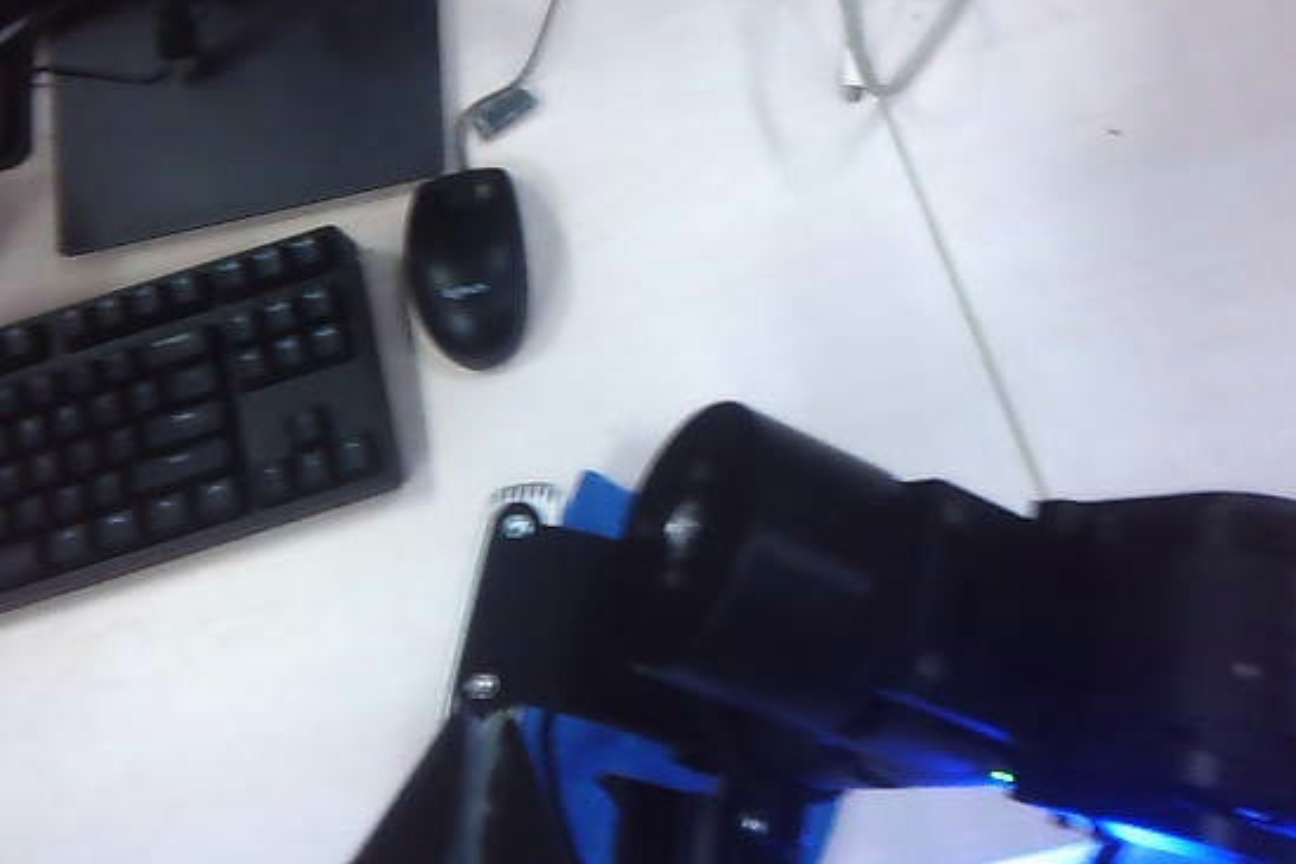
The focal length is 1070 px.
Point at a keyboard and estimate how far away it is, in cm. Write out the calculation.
Position in the image: (72, 442)
Opposite edges: (46, 313), (127, 572)
Size in the image = sqrt((127 - 46)^2 + (572 - 313)^2) = 271 px
Physical size: about 13.8 cm
Depth = focal length * physical size / size in the image = 1070 * 13.8 / 271 = 54.5 cm
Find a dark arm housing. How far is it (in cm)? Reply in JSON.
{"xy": [919, 629], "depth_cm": 20.4}
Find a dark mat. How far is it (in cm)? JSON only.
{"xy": [258, 62], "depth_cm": 62.6}
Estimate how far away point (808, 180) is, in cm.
55.0
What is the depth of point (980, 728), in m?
0.205
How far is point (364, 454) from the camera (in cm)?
49.7
